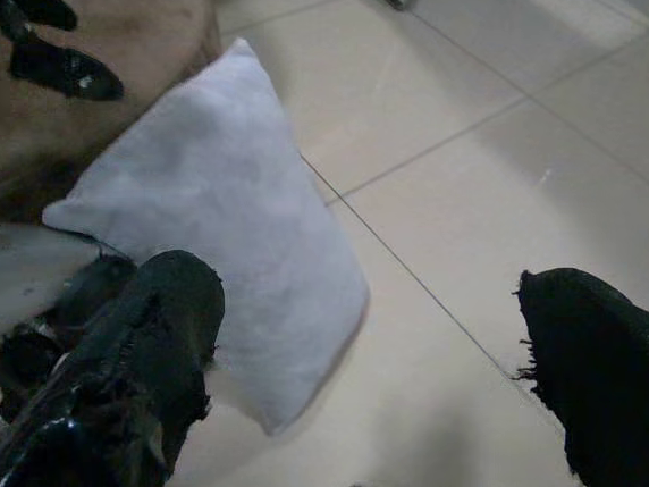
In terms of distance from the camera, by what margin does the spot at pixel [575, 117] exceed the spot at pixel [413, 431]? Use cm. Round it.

39 centimeters

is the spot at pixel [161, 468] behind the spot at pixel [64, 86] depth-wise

No

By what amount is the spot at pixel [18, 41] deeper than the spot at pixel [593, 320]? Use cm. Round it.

29 centimeters

